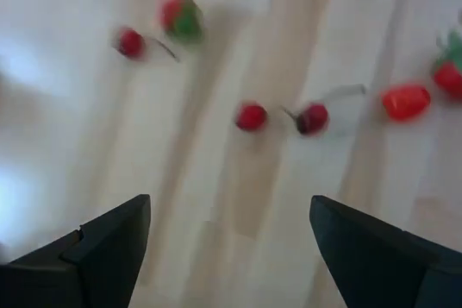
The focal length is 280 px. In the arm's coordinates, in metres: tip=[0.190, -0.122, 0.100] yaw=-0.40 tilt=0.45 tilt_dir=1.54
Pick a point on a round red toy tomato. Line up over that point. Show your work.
Round red toy tomato: at (407, 99)
Spot straight below the gripper: (243, 192)
Error right in the image ≈ 0.103 m
Error up in the image ≈ 0.059 m
Image right, in the arm's axes = (cos(yaw), sin(yaw)) = (cos(-0.40), sin(-0.40)) = (0.921, -0.389)
Image up, in the arm's axes = (-sin(yaw), cos(yaw)) = (0.389, 0.921)
Move = error right × image right + error up × image up = 0.103 × (0.921, -0.389) + 0.059 × (0.389, 0.921) = (0.118, 0.014) m
Goal = tip + move = (0.190, -0.122) + (0.118, 0.014) = (0.308, -0.108) m
Distance to move = √(0.118² + 0.014²) = 0.119 m
Lined up before the move (within 0.02 m)? 0.119 ≥ 0.02, so no
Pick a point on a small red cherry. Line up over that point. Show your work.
Small red cherry: at (252, 115)
Spot straight below the gripper: (243, 192)
Error right in the image ≈ 0.008 m
Error up in the image ≈ 0.056 m
Image right, in the arm's axes = (cos(yaw), sin(yaw)) = (cos(-0.40), sin(-0.40)) = (0.921, -0.389)
Image up, in the arm's axes = (-sin(yaw), cos(yaw)) = (0.389, 0.921)
Move = error right × image right + error up × image up = 0.008 × (0.921, -0.389) + 0.056 × (0.389, 0.921) = (0.029, 0.048) m
Goal = tip + move = (0.190, -0.122) + (0.029, 0.048) = (0.219, -0.074) m
Distance to move = √(0.029² + 0.048²) = 0.056 m
Lined up before the move (within 0.02 m)? 0.056 ≥ 0.02, so no
